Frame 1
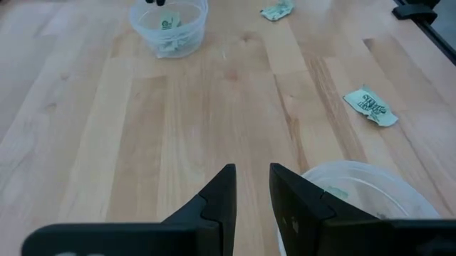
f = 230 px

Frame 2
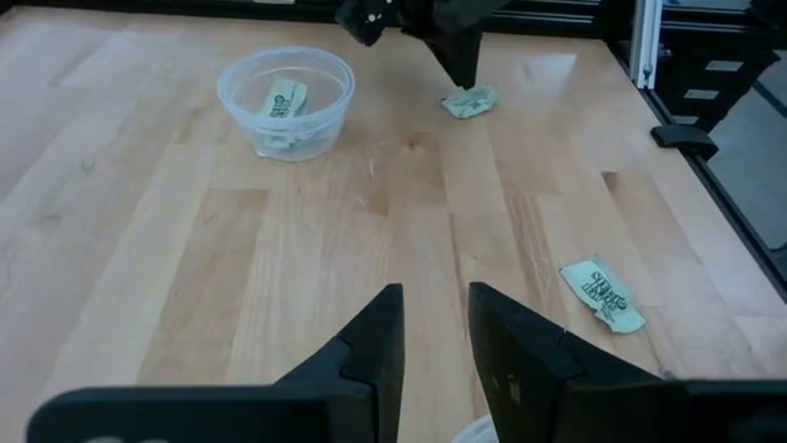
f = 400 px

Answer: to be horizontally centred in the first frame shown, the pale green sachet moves left.
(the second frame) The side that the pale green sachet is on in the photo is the right.
